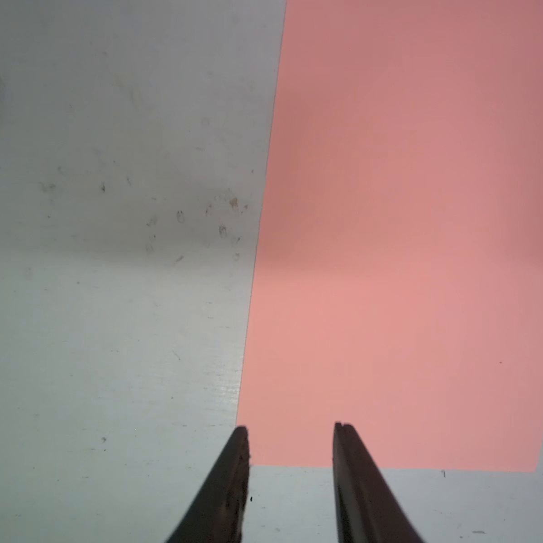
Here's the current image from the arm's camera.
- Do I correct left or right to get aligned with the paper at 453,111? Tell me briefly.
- The paper at 453,111 is positioned to the gripper's right.
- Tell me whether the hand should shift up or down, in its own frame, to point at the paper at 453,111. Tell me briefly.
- Shift up.
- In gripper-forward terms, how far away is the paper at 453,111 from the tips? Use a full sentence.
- The paper at 453,111 lies ahead of the gripper tips, along the gripper axis, by 121 mm.
